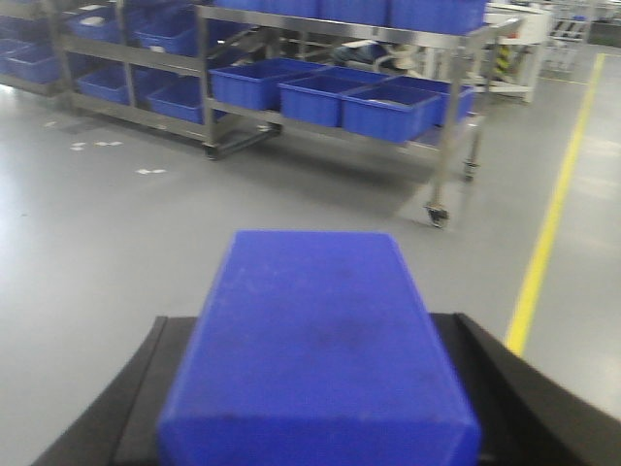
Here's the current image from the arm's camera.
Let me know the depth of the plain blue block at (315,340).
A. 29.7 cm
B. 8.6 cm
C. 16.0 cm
B

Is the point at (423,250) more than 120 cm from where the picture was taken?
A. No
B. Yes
B

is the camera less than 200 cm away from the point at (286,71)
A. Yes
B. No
B

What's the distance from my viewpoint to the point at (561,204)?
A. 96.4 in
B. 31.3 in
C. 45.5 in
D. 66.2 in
A

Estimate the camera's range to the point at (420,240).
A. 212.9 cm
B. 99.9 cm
A

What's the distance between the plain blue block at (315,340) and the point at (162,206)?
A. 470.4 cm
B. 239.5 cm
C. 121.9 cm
B

